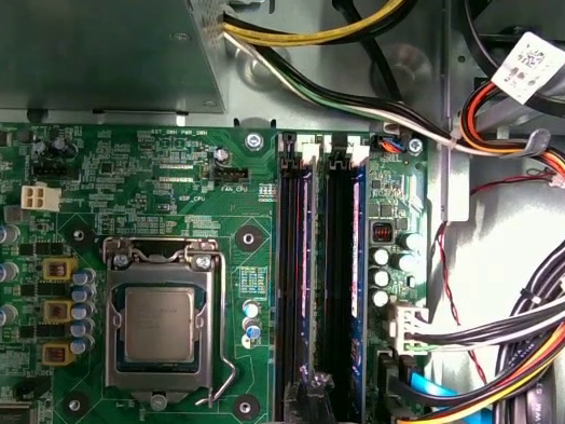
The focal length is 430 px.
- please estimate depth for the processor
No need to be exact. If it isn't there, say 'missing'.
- 7 inches
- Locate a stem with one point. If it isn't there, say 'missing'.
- missing
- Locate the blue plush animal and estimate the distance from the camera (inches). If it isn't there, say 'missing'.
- missing
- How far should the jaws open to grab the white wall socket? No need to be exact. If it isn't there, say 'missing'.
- missing
